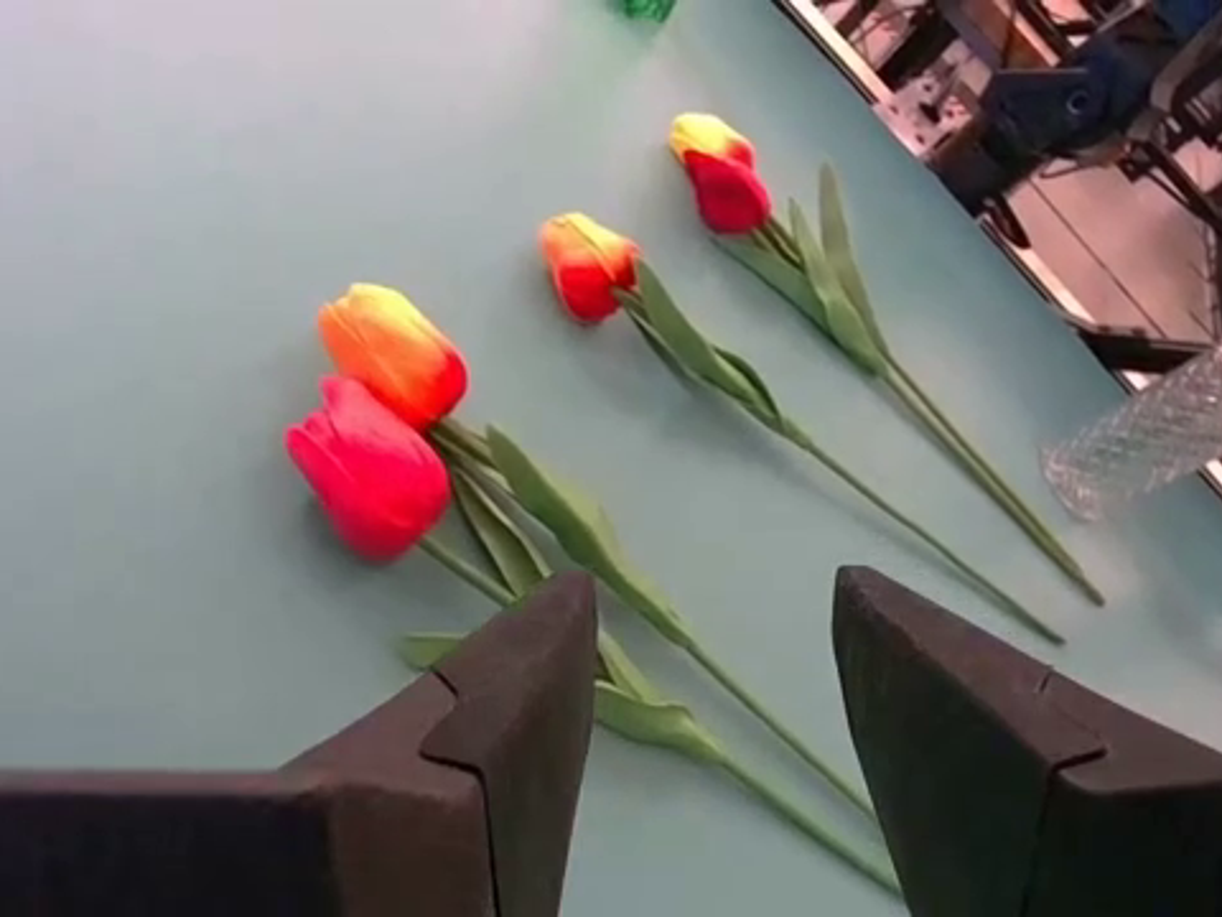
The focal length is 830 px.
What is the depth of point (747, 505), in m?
0.326
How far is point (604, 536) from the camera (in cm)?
25.2
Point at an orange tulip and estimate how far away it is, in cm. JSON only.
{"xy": [393, 352], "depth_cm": 22.5}
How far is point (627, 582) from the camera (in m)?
0.257
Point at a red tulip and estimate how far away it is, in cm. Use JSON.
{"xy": [370, 467], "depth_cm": 20.8}
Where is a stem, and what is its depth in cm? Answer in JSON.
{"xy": [726, 762], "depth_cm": 25.5}
